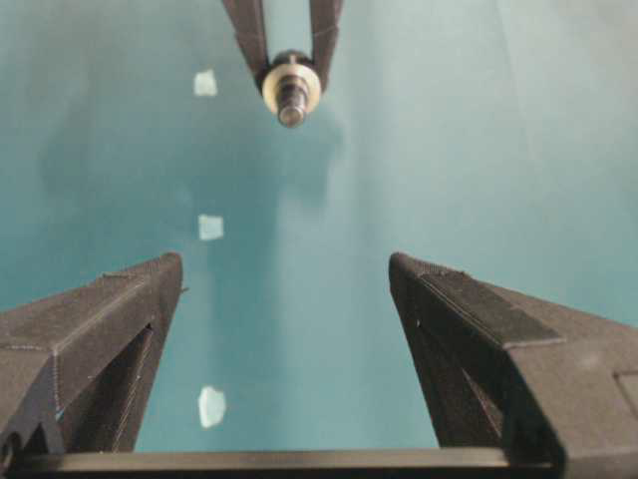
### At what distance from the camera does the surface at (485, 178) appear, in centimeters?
Roughly 34.3cm.

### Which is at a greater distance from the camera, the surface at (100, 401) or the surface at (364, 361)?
The surface at (364, 361).

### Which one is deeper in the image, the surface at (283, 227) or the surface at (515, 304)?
The surface at (283, 227).

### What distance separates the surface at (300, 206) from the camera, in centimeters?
Roughly 33.3cm.

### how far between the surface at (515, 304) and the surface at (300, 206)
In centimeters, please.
Roughly 22.3cm.

